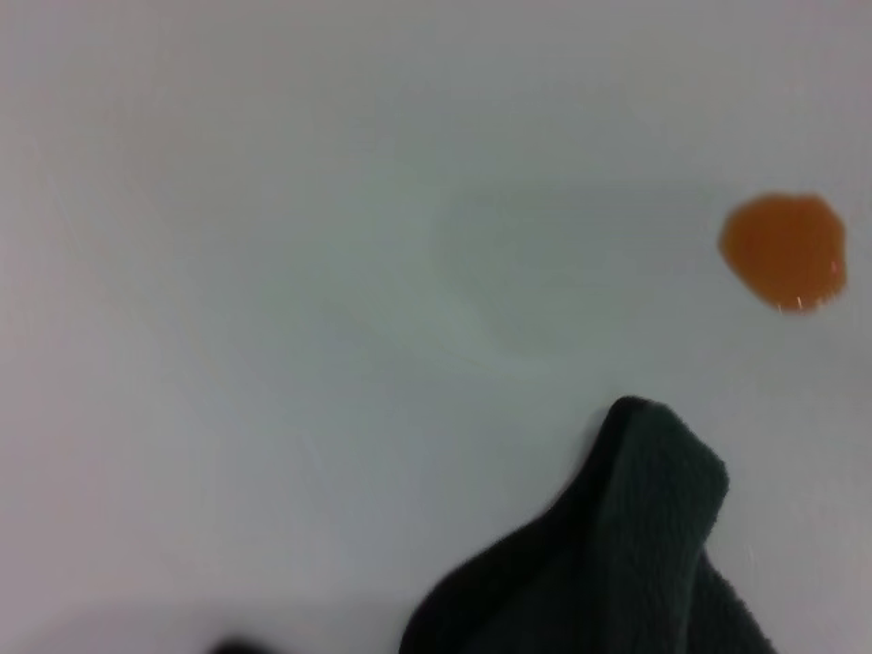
true width of the blot (inches):
1.6
